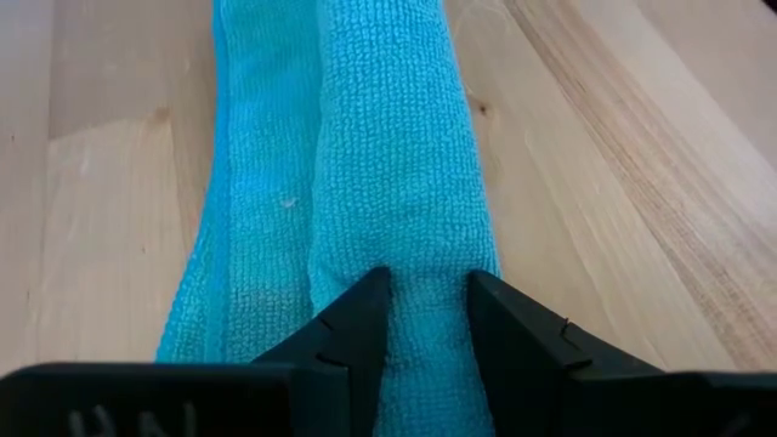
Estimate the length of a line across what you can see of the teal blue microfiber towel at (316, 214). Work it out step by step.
Real size: about 8.4 cm
Opposite edges: (205, 211), (489, 220)
Size in pixels = sqrt((489 - 205)^2 + (220 - 211)^2) = 284 px
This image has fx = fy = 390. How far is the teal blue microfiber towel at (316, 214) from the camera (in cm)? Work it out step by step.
Depth = focal length * real size / size in pixels = 390 * 8.4 / 284 = 11.5 cm
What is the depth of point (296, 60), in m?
0.14
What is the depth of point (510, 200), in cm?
11.6
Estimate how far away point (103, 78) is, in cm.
14.2
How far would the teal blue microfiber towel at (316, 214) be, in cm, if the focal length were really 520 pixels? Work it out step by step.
Depth = focal length * real size / size in pixels = 520 * 8.4 / 284 = 15.4 cm
